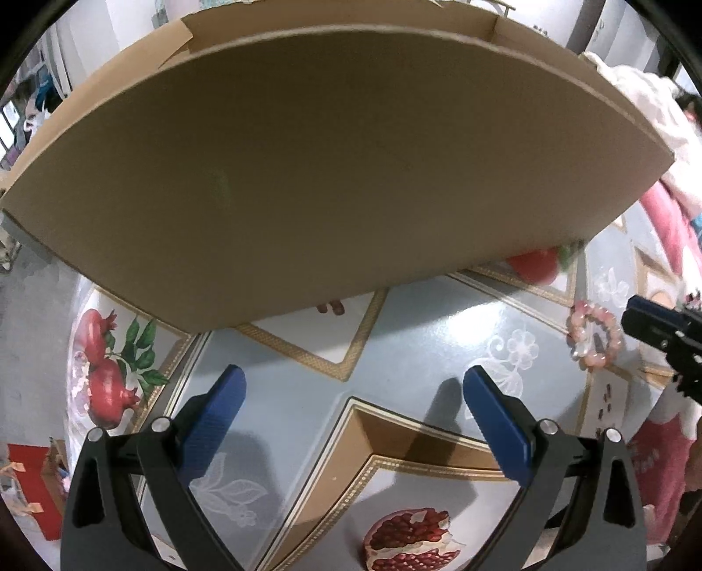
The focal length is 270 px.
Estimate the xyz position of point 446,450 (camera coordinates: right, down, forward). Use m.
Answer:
(0.043, 0.069, 0.102)

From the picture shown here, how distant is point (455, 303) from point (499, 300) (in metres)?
0.027

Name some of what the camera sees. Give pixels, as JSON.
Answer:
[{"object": "bracelet", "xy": [592, 334]}]

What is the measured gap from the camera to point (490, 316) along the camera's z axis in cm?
12.5

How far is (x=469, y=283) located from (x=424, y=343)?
1.64 inches

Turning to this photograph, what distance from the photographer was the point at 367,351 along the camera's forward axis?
11.8cm

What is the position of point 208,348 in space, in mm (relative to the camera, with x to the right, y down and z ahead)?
(-69, 25, 115)

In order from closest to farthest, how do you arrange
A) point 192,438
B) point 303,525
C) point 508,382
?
point 192,438
point 303,525
point 508,382

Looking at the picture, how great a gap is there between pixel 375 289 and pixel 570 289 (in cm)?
13.1

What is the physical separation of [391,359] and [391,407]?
0.021 meters

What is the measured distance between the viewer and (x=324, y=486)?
95mm

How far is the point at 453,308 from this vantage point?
12.7cm

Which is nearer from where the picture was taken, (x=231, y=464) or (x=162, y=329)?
(x=231, y=464)

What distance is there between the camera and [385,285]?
12.3 cm

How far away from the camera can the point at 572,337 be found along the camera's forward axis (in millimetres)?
121

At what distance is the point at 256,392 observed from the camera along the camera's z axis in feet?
0.357

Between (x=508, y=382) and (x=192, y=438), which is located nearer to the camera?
(x=192, y=438)

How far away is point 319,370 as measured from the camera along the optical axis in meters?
0.114
